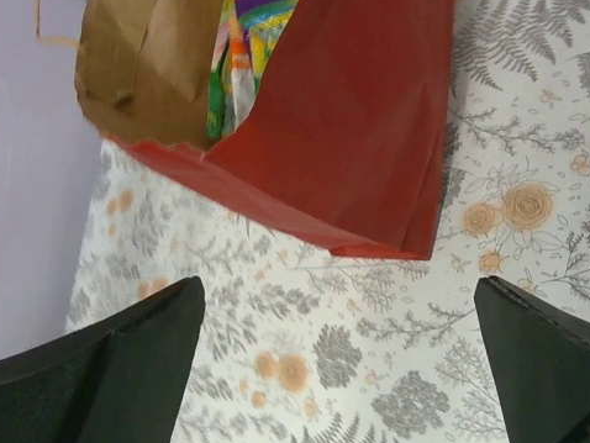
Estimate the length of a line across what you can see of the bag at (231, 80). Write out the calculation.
Actual span ≈ 29.2 cm
Endpoints: (77, 71), (446, 94)
Span in the image = √((446 - 77)² + (94 - 71)²) = 370 px
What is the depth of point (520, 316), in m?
0.11
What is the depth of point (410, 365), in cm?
43.4
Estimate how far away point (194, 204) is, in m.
0.65
